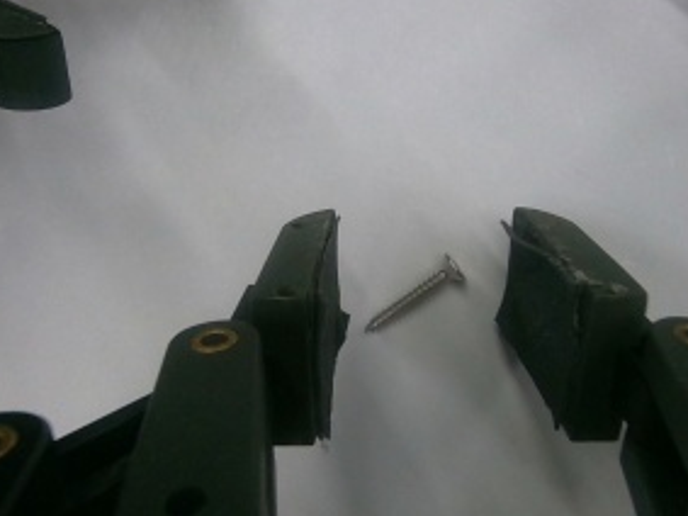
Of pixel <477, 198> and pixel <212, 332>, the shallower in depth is pixel <212, 332>.
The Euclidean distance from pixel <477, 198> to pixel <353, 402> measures 0.05 metres.
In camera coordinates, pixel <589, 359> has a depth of 0.07 metres.
